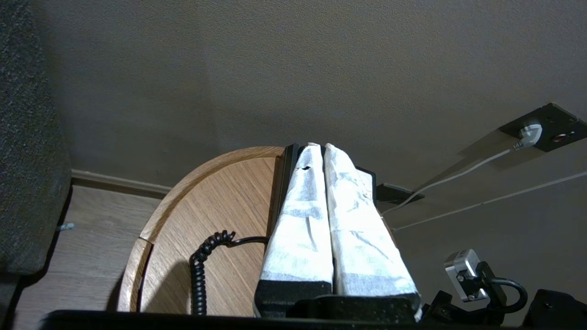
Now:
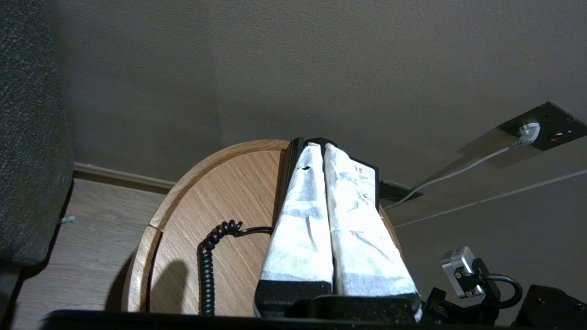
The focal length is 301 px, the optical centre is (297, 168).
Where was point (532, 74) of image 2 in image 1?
[532, 75]
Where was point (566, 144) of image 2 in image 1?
[569, 145]
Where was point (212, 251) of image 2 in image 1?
[204, 262]
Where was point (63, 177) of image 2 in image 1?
[60, 185]
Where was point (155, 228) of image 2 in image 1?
[145, 240]
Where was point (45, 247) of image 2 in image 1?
[43, 256]
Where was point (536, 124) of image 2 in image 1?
[538, 126]
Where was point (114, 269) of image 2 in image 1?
[113, 276]
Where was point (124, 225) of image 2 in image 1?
[123, 232]
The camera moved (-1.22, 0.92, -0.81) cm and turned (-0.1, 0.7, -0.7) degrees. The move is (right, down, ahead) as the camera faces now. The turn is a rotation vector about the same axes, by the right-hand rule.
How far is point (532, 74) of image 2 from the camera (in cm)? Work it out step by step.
In image 1: (532, 75)
Lens distortion: small
Corrected for the turn = (532, 75) rotated by (0.1, -0.7, 0.7) degrees = (527, 78)
Shift in x = 527 − 532 = -5 px, too small to triangulate
Depth by eye ≈ 43.8 cm
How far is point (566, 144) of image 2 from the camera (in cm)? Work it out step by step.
In image 1: (569, 145)
Lens distortion: small
Corrected for the turn = (569, 145) rotated by (0.1, -0.7, 0.7) degrees = (563, 148)
Shift in y = 148 − 144 = 4 px, too small to triangulate
Depth by eye ≈ 59.0 cm
